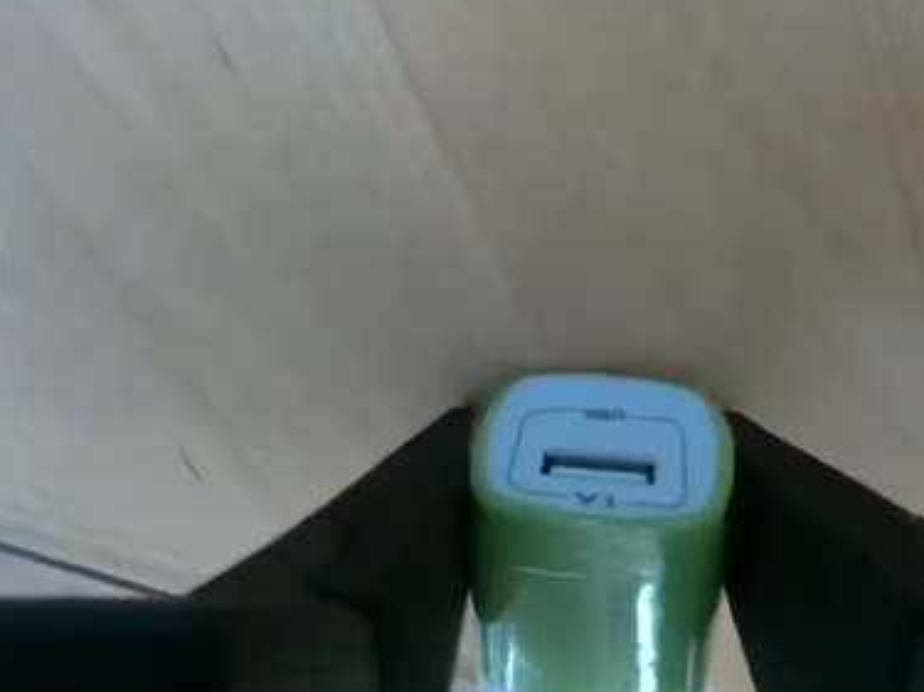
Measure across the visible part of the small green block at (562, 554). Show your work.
Actual span ≈ 2.7 cm
Opposite edges: (476, 550), (720, 564)
Apparent span = √((720 - 476)² + (564 - 550)²) = 244 px
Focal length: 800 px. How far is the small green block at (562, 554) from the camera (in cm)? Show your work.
Distance = focal length × actual span / apparent span = 800 × 2.7 / 244 = 8.9 cm
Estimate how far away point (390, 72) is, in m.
0.091
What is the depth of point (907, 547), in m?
0.067
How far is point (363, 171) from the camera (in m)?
0.096
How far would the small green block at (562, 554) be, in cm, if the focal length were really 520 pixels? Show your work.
Distance = focal length × actual span / apparent span = 520 × 2.7 / 244 = 5.8 cm
